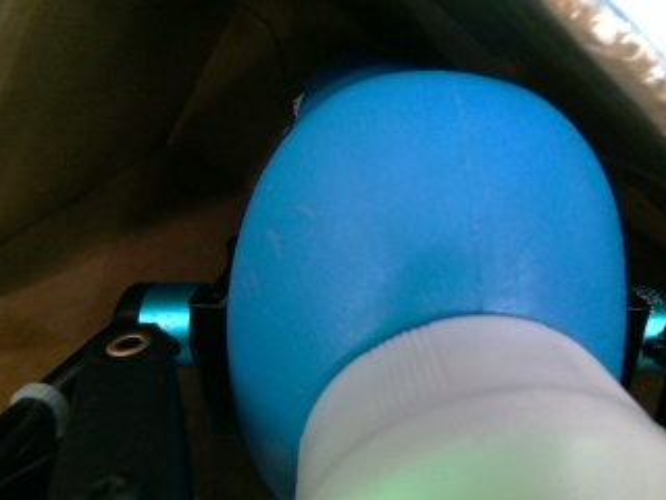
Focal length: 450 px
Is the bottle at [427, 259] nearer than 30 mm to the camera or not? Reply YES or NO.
NO
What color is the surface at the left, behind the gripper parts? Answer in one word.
Brown
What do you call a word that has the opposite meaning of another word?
A word with the opposite meaning of another is called an antonym.
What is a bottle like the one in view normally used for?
It is normally used for holding and pouring a liquid.
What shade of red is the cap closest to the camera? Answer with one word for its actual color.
White
